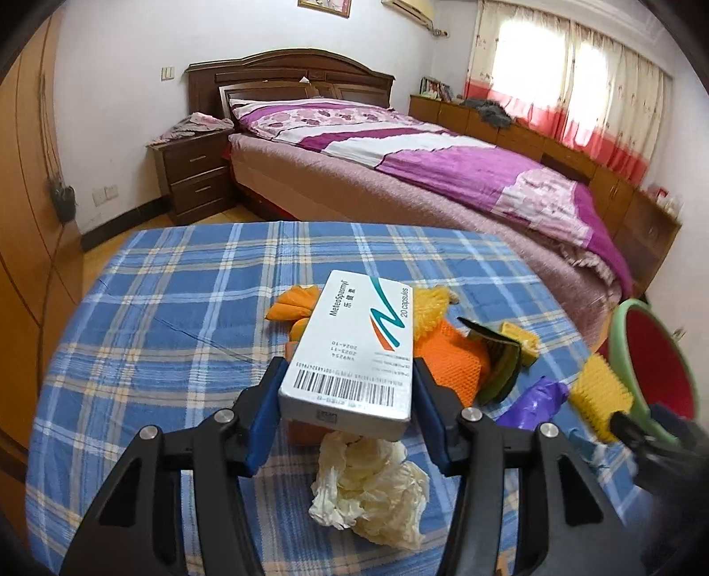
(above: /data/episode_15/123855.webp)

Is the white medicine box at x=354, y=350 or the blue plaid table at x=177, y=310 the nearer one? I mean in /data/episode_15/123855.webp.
The white medicine box.
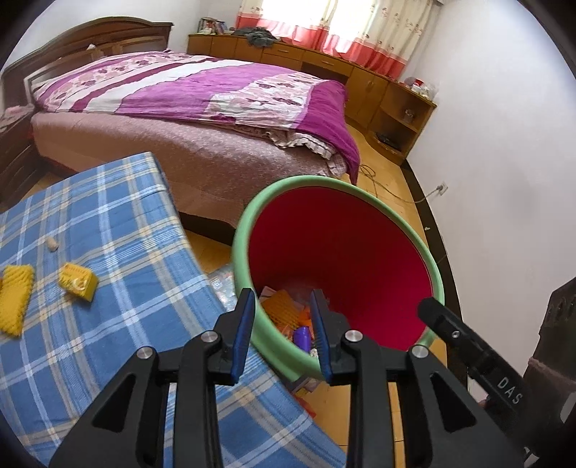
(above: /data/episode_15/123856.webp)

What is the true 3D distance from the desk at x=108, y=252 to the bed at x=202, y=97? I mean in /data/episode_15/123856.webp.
Around 24.4 in.
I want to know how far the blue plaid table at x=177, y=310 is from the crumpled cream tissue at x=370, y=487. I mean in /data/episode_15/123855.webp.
Around 8.3 in.
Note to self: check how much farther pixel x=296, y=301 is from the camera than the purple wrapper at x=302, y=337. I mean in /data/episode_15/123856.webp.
Around 4.0 in.
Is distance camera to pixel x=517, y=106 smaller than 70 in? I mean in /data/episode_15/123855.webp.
No.
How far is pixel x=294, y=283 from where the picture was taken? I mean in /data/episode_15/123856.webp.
Around 16.9 in.
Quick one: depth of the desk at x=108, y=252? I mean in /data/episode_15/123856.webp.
Around 6.9 in.
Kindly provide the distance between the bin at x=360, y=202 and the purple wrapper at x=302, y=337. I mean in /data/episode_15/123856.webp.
Around 8.6 in.
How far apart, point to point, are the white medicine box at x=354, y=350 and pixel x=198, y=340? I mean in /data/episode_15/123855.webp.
Around 5.8 in.
